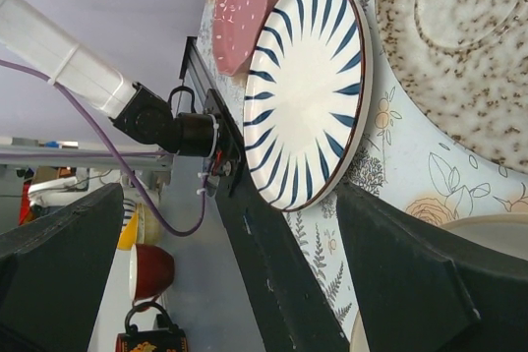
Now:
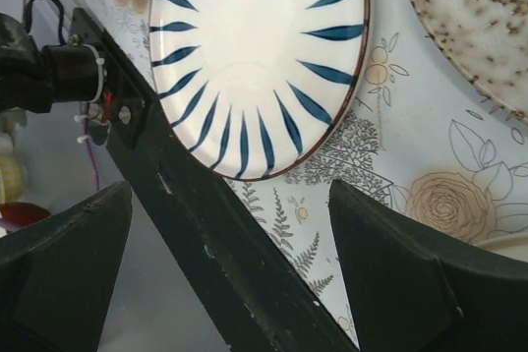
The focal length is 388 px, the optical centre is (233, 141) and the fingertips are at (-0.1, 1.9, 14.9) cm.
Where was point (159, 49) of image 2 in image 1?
[250, 113]
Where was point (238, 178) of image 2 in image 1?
[287, 209]
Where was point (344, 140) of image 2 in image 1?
[361, 176]
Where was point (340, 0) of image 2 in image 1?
[355, 65]
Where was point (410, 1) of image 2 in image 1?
[386, 59]
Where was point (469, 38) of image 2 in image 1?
[430, 83]
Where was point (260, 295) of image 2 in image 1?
[302, 328]
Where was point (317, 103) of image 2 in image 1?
[340, 145]
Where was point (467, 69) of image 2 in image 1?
[422, 105]
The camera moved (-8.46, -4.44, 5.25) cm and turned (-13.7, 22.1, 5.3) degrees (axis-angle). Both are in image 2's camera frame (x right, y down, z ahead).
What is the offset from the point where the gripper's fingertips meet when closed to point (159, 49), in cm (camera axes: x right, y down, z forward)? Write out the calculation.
Same point in image 1: (250, 113)
Lens distortion: small
With the camera's turn undone = (250, 113) rotated by (13.7, -22.1, -5.3) degrees = (83, 16)
Parallax in x = 83 - 159 = -76 px
Pixels from centre = 83 - 233 = -150 px
Depth = (focal length × move right - pixels from centre × move ahead) / parallax = (388 × (-8.46) - (-150) × 5.25) / (-76) = (-3282.48 - (-787.5)) / (-76) = -2494.98 / (-76) = 32.8 cm
Right of the camera = (x - centre x) × depth / focal length = (159 - 233) × 32.8 / 388 = -6.3 cm
Down from the camera = (y - centre y) × depth / focal length = (49 - 141) × 32.8 / 388 = -7.8 cm
Offset = (right, down, depth) - fingertips = (-6.3, -7.8, 32.8) - (-0.1, 1.9, 14.9) = (-6.2, -9.7, 17.9) cm
Is that point where the fingertips would close? no
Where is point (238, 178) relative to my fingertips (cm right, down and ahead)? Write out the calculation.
Same point in image 1: (287, 209)
Lens distortion: small
With the camera's turn undone = (287, 209) rotated by (13.7, -22.1, -5.3) degrees = (137, 117)
Parallax in x = 137 - 238 = -101 px
Pixels from centre = 137 - 233 = -96 px
Depth = (focal length × move right - pixels from centre × move ahead) / parallax = (388 × (-8.46) - (-96) × 5.25) / (-101) = (-3282.48 - (-504)) / (-101) = -2778.48 / (-101) = 27.5 cm
Right of the camera = (x - centre x) × depth / focal length = (238 - 233) × 27.5 / 388 = 0.4 cm
Down from the camera = (y - centre y) × depth / focal length = (178 - 141) × 27.5 / 388 = 2.6 cm
Offset = (right, down, depth) - fingertips = (0.4, 2.6, 27.5) - (-0.1, 1.9, 14.9) = (0.5, 0.7, 12.6) cm
Is that point where the fingertips would close? no
